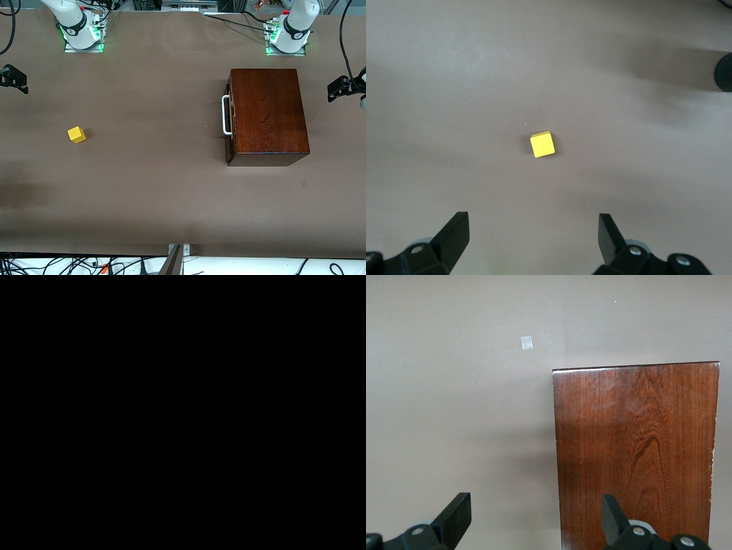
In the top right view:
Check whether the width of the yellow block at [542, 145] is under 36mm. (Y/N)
N.
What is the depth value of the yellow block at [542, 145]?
0.527m.
